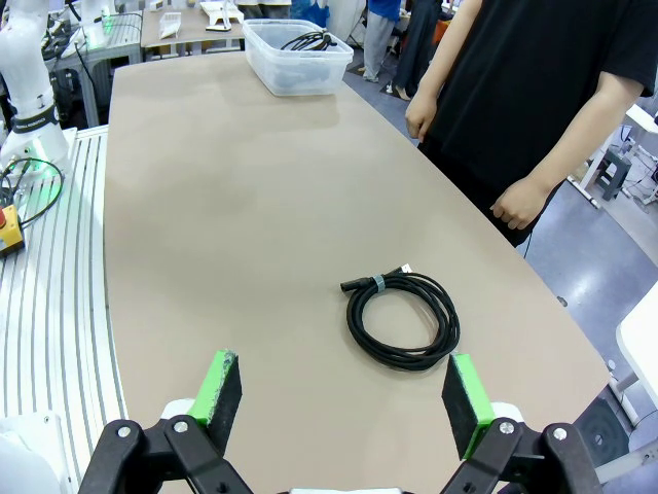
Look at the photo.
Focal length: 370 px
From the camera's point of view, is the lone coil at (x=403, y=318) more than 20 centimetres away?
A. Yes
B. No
A
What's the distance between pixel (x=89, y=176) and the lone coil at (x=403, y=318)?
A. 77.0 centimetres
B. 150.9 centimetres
A
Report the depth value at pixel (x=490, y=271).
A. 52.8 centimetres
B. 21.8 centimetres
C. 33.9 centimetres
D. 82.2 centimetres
A
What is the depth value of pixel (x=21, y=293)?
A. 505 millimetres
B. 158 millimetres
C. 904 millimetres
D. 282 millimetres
A
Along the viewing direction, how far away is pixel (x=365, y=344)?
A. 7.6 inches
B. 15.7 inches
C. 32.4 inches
B
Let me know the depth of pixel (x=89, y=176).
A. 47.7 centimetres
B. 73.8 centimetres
B
